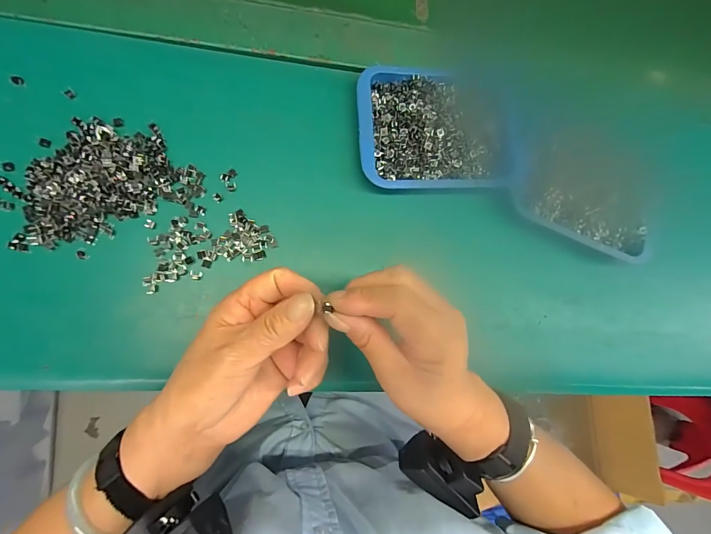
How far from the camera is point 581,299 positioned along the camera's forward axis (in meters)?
0.348

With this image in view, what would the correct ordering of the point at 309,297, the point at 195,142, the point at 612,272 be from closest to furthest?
the point at 309,297 → the point at 195,142 → the point at 612,272

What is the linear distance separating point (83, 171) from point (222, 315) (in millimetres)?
180

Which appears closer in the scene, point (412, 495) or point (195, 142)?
point (412, 495)

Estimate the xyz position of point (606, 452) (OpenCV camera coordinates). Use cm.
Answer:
(64.1, 47.4, 89.5)

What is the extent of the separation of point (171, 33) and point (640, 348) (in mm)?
543

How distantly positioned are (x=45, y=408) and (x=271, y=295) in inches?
40.01

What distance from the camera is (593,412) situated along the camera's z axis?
916mm

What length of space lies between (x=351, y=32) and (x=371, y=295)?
0.948ft

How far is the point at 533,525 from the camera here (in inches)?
10.47

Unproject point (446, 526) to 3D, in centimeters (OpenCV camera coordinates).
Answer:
(6.3, 17.9, 24.3)

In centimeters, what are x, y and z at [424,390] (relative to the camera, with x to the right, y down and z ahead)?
(4.1, 7.4, 21.0)

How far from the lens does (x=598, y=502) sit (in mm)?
263

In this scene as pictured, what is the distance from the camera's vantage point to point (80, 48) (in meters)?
0.299

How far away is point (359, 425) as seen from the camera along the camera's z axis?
406 millimetres

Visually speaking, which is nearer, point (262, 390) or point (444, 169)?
point (262, 390)

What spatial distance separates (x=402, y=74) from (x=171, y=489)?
1.235 ft

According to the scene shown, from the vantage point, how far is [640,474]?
0.841 meters

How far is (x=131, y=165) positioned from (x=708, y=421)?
1158 millimetres

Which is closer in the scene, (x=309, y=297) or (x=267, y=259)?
(x=309, y=297)

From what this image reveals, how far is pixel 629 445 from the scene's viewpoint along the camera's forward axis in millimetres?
860

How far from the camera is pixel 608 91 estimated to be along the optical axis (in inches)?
20.03

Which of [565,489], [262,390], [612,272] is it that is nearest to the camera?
[262,390]
